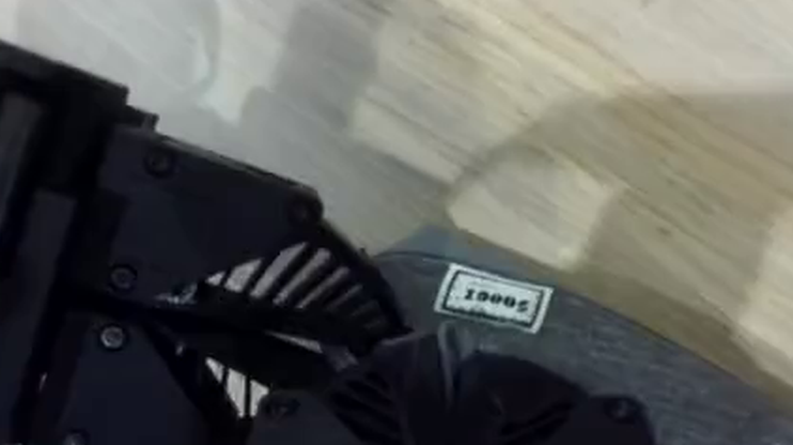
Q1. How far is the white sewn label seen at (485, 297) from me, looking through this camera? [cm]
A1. Approx. 23 cm.

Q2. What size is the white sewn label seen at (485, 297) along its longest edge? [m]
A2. Approx. 0.04 m.

